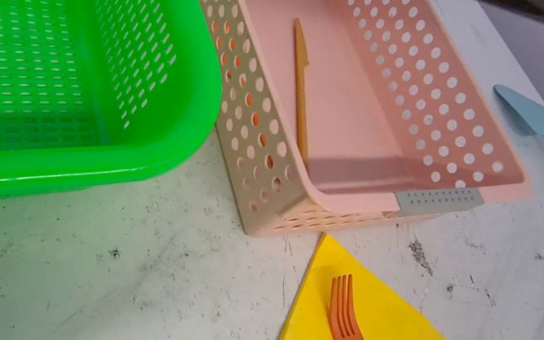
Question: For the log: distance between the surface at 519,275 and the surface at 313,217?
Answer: Approximately 25.5 centimetres

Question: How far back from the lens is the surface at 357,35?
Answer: Approximately 48.8 centimetres

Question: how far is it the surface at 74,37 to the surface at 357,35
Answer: Approximately 29.7 centimetres

